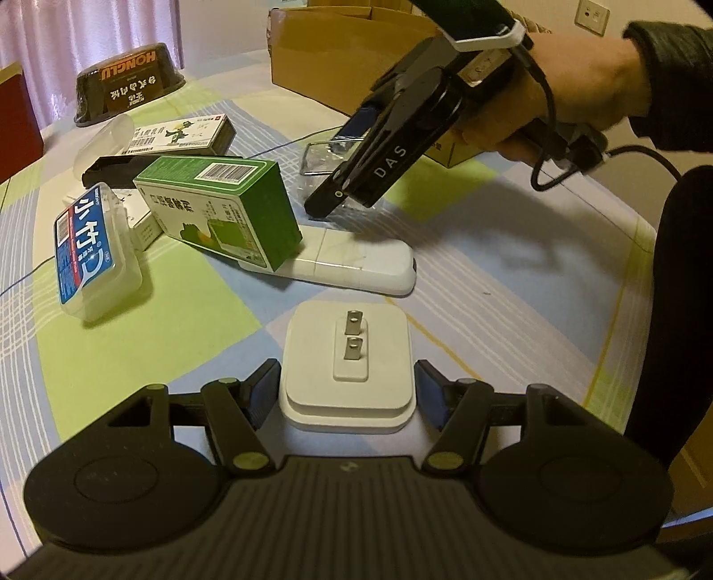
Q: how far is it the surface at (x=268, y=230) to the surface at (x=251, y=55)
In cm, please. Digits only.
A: 66.0
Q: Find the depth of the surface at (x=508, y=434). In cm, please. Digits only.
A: 14.5
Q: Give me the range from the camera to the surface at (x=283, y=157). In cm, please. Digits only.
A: 30.3
